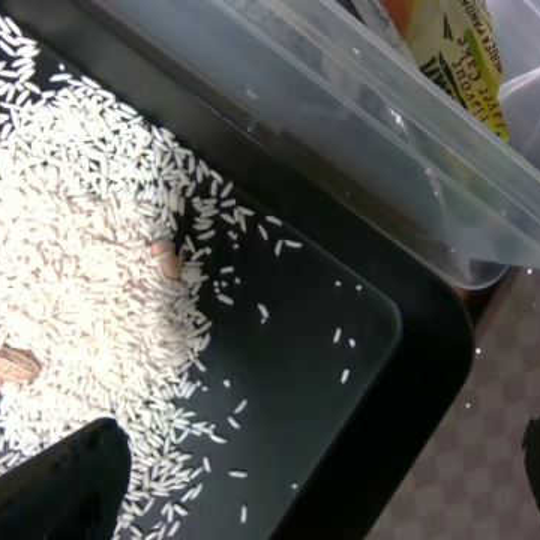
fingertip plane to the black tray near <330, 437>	8.2cm
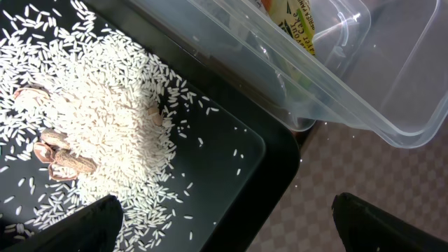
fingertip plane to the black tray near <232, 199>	8.3cm
